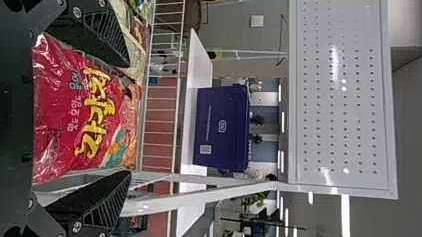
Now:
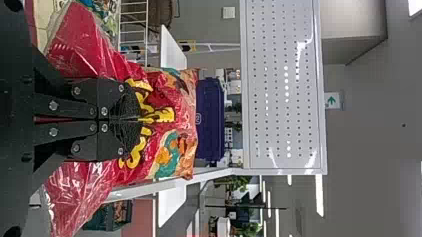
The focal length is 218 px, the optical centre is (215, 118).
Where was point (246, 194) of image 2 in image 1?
[263, 210]
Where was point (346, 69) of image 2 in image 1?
hidden
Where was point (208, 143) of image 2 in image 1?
[232, 152]
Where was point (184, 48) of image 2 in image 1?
[210, 55]
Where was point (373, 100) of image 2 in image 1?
[414, 117]
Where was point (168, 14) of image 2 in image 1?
[197, 20]
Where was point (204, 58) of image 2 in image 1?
[230, 65]
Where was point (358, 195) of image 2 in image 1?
[394, 223]
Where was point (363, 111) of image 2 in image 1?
[401, 129]
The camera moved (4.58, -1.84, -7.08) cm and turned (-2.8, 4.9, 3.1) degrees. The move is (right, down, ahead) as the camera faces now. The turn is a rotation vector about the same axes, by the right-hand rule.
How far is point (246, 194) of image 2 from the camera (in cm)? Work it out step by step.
Match in image 1: (263, 210)
Lens distortion: small
Corrected for the turn = (263, 210) rotated by (2.8, -4.9, -3.1) degrees = (247, 194)
Shift in x = 247 − 246 = 1 px, too small to triangulate
Depth by eye ≈ 815.4 cm
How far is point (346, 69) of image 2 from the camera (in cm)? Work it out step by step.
Match in image 1: hidden, so can't triangulate
Depth by eye ≈ 285.0 cm
